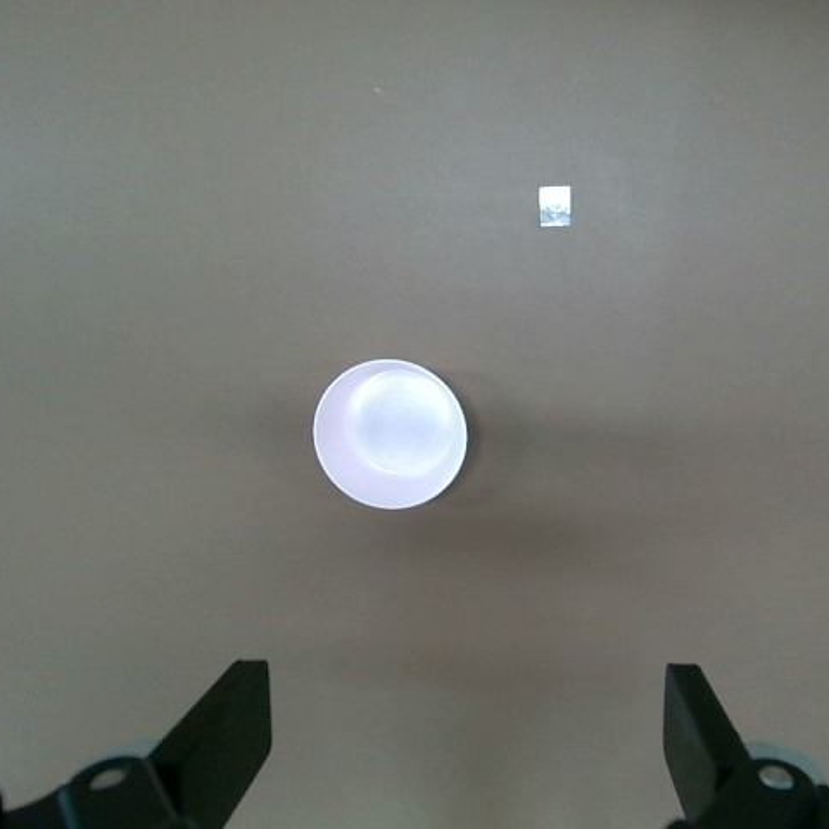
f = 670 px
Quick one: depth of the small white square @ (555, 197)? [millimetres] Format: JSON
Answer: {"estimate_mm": 531}
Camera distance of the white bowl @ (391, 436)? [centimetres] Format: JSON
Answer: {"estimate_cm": 57.1}
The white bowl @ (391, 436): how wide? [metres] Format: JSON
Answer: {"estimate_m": 0.126}
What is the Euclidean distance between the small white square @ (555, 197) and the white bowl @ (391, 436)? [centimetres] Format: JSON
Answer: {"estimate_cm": 23.8}
